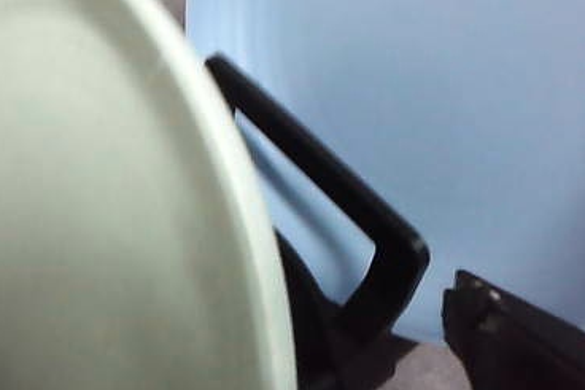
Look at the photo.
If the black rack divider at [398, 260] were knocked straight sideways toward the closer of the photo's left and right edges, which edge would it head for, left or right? right
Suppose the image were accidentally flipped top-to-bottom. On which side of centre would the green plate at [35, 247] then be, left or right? left
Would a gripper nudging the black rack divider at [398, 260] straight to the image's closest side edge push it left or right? right
